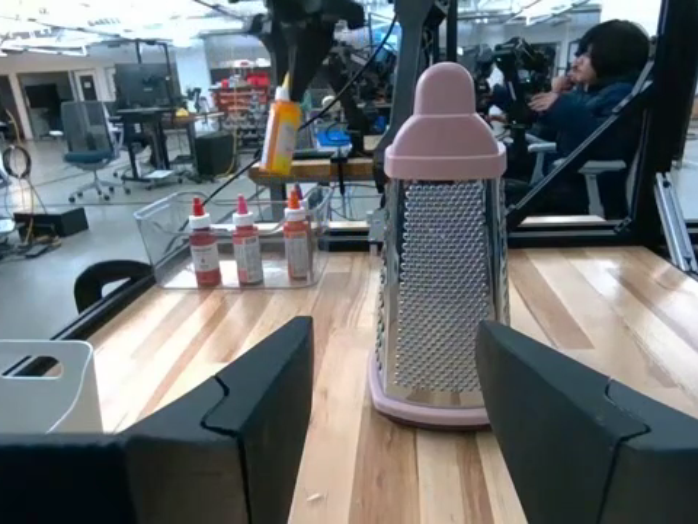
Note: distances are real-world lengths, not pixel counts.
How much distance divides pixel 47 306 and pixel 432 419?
2689mm

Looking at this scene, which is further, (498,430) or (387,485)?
(387,485)

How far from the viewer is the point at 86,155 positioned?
404.5cm

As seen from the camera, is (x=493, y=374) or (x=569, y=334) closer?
(x=493, y=374)

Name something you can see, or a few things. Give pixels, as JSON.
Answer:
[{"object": "person", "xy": [599, 88]}]

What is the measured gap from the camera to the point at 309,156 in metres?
2.038

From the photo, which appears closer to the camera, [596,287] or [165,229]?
[596,287]

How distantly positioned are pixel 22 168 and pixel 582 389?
16.860 feet

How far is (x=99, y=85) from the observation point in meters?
4.322

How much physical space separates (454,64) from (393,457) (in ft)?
0.884

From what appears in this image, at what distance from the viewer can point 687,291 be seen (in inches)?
21.95

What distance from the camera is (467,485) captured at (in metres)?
0.303

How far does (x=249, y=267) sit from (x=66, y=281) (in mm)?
2659

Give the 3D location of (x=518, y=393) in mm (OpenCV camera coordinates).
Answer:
(30, 24, 84)

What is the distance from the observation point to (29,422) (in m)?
0.368

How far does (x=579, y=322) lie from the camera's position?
1.646 feet

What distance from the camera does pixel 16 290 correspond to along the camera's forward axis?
2703 mm

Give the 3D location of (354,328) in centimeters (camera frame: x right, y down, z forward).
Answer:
(0.6, 7.3, 52.2)
